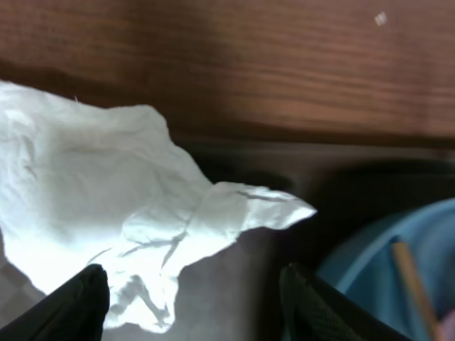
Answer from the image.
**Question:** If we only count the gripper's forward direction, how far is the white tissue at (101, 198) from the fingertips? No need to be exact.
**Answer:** ~4 cm

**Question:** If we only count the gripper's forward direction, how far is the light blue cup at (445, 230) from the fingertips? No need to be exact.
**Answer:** ~7 cm

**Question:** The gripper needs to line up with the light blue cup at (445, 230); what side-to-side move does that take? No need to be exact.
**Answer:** right: 15 cm

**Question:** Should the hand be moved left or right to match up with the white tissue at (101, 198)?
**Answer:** left

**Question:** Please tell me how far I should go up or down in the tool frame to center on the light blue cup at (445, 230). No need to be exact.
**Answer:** down: 4 cm

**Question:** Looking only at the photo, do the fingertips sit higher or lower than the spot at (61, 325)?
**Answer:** higher

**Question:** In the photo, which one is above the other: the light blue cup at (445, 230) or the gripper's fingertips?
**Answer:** the light blue cup at (445, 230)

